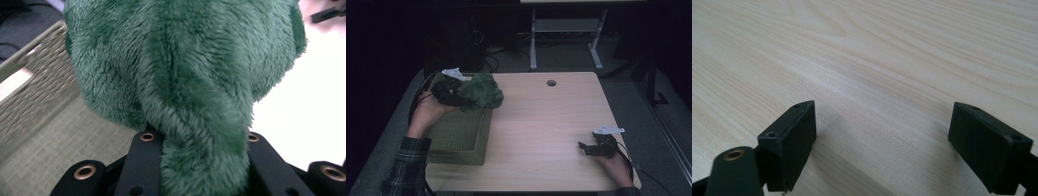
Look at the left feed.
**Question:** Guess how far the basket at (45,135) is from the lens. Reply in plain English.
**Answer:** I'd estimate 310 mm.

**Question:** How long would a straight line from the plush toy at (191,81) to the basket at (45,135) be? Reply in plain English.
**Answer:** I'd say 342 mm.

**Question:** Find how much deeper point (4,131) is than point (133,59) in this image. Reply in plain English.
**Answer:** Looks like 219 mm.

